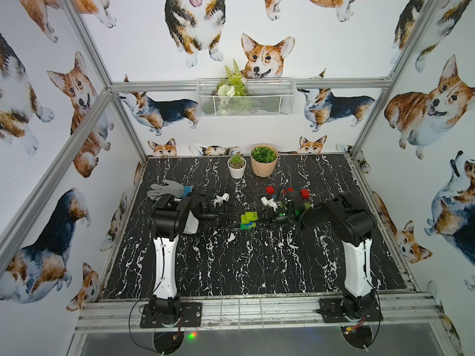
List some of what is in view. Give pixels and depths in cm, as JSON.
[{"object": "lime lego brick", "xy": [249, 216], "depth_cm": 89.5}, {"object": "small white plant pot", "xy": [237, 165], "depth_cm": 109.9}, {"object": "large beige plant pot", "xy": [264, 158], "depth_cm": 107.1}]
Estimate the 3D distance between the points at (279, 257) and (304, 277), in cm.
11.7
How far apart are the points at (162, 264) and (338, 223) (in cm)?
49.4
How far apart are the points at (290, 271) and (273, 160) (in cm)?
49.4
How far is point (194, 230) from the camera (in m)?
0.812
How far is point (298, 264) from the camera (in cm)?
86.6
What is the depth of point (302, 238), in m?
0.930
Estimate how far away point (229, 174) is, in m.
1.153
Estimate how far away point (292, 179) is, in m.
1.146
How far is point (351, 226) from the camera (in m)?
0.566
